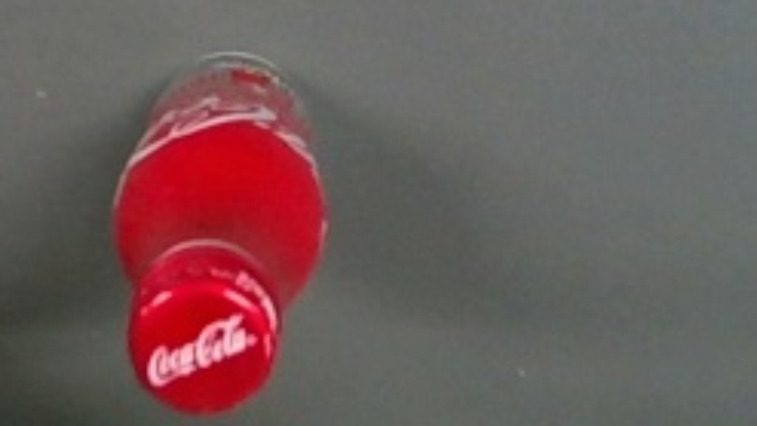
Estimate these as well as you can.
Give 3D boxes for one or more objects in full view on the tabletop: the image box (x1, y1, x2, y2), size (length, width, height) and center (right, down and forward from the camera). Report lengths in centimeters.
1. red coca-cola bottle: [113, 55, 325, 414], [4.6, 4.0, 18.5], [-4.0, -1.0, 30.0] cm

